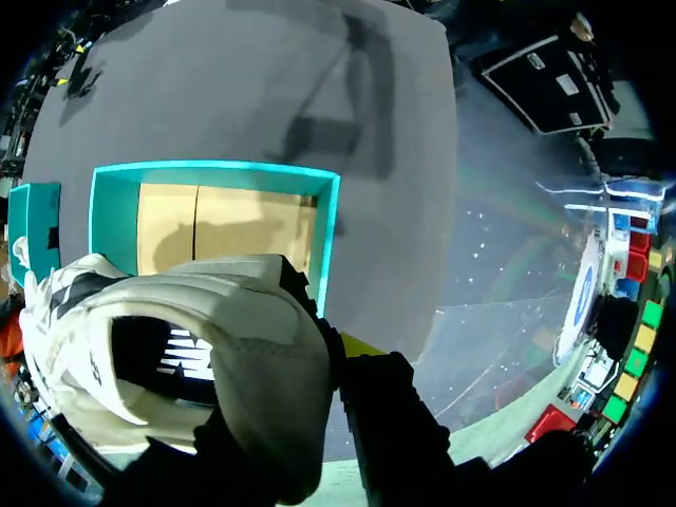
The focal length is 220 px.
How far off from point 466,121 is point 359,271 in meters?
1.468

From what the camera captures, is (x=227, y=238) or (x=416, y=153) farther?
(x=416, y=153)

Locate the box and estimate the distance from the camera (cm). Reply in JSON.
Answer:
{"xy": [329, 243], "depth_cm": 24.5}

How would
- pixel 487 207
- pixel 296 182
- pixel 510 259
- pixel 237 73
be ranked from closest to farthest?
pixel 296 182 < pixel 237 73 < pixel 487 207 < pixel 510 259

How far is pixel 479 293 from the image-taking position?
52.85 inches

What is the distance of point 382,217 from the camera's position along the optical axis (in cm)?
39.5

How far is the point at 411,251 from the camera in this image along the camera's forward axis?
41.7cm

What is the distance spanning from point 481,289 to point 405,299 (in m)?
1.323

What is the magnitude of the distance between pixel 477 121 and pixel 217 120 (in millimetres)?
1669

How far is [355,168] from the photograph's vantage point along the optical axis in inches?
14.71

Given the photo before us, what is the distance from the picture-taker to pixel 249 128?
1.093 ft

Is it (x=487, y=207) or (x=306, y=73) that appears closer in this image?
(x=306, y=73)

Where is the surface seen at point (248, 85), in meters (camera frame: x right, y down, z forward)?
(-0.154, -0.318, 0.315)

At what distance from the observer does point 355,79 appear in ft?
1.126

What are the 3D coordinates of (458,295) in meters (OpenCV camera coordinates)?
(0.863, 0.285, 1.306)

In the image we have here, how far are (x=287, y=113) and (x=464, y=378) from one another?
7.108ft

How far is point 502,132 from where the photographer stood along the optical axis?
1197mm

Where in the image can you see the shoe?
[212,360]

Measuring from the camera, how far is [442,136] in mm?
389
